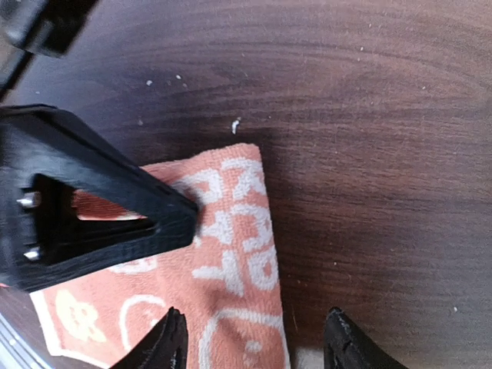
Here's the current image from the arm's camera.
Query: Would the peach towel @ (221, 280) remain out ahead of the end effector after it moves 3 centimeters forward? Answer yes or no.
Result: No
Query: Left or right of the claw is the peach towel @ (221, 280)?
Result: Left
